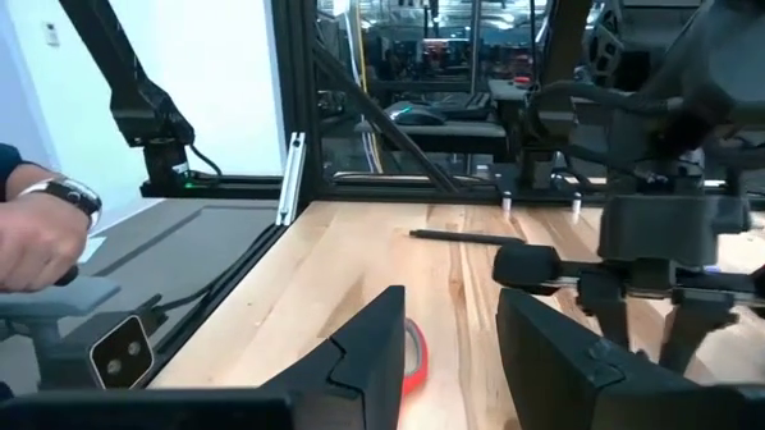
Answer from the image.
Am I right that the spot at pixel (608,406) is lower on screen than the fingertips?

Yes.

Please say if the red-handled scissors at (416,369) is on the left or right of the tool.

Left.

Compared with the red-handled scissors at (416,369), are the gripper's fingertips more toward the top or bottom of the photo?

Top.

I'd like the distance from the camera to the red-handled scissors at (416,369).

~29.8 centimetres.

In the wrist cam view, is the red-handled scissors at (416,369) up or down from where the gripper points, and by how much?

Down by 14.2 centimetres.

